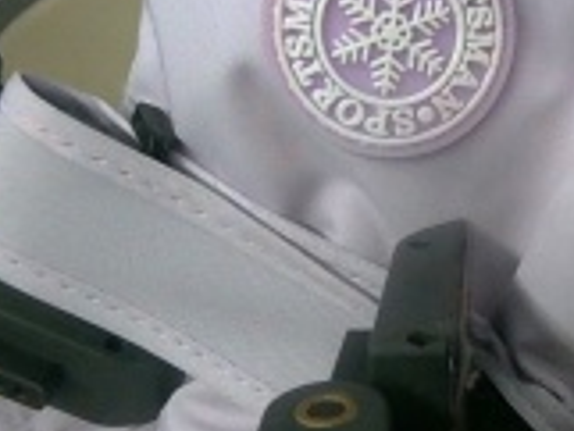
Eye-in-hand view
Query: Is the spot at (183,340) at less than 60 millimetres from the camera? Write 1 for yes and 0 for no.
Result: 0
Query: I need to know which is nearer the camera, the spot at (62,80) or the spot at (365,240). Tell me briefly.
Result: The spot at (365,240) is closer to the camera.
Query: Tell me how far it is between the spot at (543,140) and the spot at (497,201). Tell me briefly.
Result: That's roughly 9 millimetres.
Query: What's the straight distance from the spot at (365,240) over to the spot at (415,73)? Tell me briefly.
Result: My estimate is 22 millimetres.
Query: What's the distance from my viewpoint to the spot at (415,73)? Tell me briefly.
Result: It's roughly 88 millimetres from the lens.
